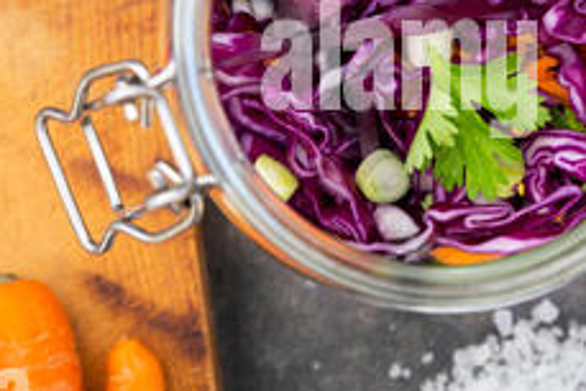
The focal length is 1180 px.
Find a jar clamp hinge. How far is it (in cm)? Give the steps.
Location: (162, 175)
Edges: (98, 67), (154, 241)
Size in pixels = sqrt((154 - 98)^2 + (241 - 67)^2) = 183 px
Real size ≈ 3.6 cm
Depth = focal length * real size / size in pixels = 1180 * 3.6 / 183 = 23.2 cm
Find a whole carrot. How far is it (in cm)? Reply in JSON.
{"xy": [29, 369], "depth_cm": 28.7}
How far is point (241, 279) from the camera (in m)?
0.334
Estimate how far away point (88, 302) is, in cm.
30.8
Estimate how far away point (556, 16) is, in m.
0.244
